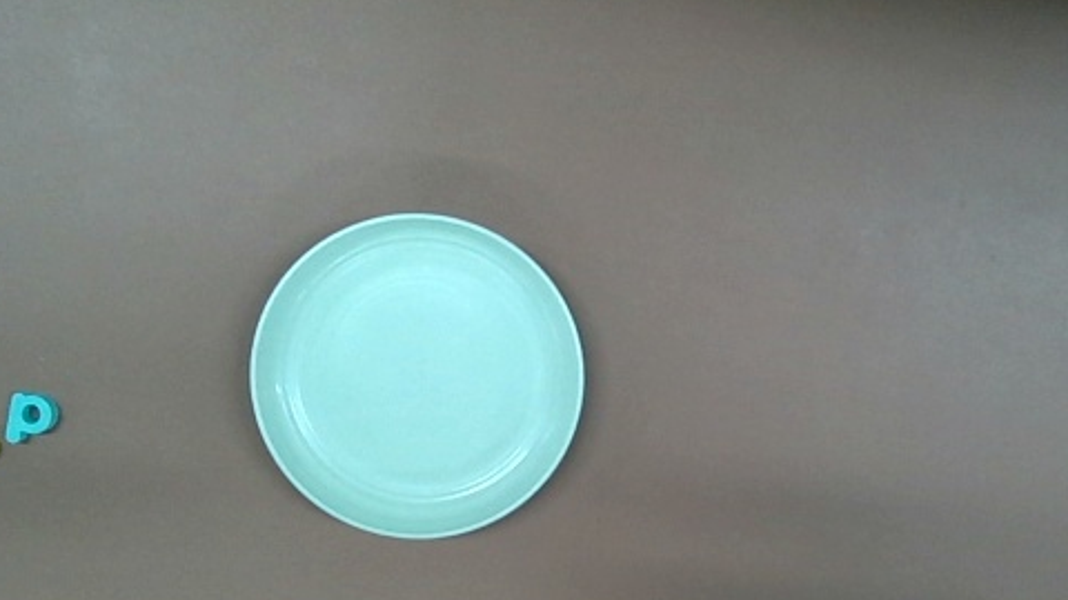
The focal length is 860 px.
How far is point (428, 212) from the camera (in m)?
0.533
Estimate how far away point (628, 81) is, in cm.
53.3
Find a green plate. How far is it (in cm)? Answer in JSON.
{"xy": [417, 378], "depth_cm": 54.0}
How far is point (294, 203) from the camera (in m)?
0.524
